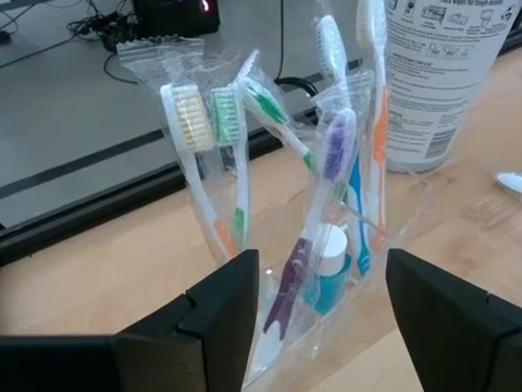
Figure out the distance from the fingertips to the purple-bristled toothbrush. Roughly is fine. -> 3 inches
